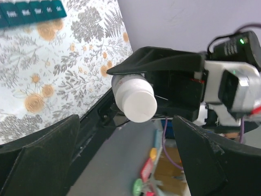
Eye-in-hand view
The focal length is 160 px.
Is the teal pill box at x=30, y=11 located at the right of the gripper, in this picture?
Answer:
Nope.
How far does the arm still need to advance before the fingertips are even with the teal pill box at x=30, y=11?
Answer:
Around 26 centimeters.
